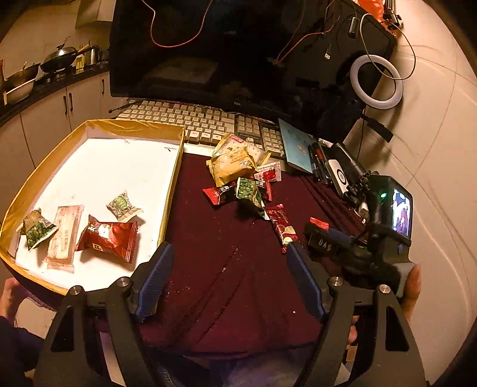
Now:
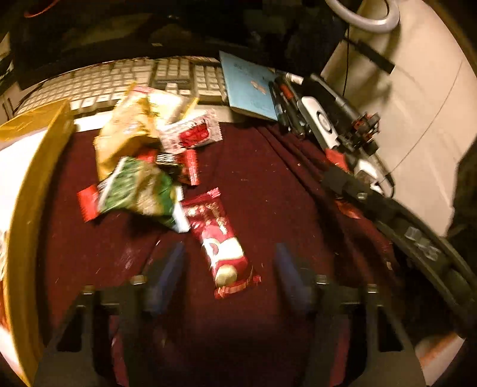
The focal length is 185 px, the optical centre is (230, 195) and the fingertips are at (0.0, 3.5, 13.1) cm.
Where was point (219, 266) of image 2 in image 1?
[285, 236]
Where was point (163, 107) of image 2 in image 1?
[253, 154]
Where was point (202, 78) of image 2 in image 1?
[268, 138]
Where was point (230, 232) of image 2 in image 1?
[289, 223]
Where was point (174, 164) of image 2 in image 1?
[263, 187]
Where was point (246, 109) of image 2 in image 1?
[295, 164]
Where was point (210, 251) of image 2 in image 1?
[280, 230]
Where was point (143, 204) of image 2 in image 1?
[254, 201]
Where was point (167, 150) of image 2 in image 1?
[257, 179]
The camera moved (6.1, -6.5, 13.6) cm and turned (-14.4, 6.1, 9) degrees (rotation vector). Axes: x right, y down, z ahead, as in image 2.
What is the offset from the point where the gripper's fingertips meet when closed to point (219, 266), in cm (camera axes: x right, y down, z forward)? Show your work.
Same point in image 1: (285, 236)
Lens distortion: small
Without the rotation = (285, 236) rotated by (14.4, -6.1, -9) degrees = (265, 181)
Parallax in y = 181 − 266 = -85 px
Pixels from centre = 181 − 195 = -14 px
Depth = (focal length × move down − pixels from centre × move ahead) / parallax = (185 × (-6.5) − (-14) × 13.6) / (-85) = (-1202.5 − (-190.4)) / (-85) = -1012.1 / (-85) = 11.9 cm
Right of the camera ≈ -0.7 cm
Down from the camera ≈ 4.8 cm
Offset = (right, down, depth) − fingertips = (-0.7, 4.8, 11.9) − (0.0, 3.5, 13.1) = (-0.7, 1.3, -1.2) cm
If I closed now, would that point be between the fingertips? maybe
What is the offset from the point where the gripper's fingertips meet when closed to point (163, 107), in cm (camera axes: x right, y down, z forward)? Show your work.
Same point in image 1: (253, 154)
Lens distortion: too large to triangulate
Depth by eye ≈ 17.8 cm
Right of the camera ≈ -7.4 cm
Down from the camera ≈ -9.8 cm
Offset = (right, down, depth) − fingertips = (-7.4, -9.8, 17.8) − (0.0, 3.5, 13.1) = (-7.4, -13.3, 4.7) cm
If I closed now, would that point be between the fingertips? no
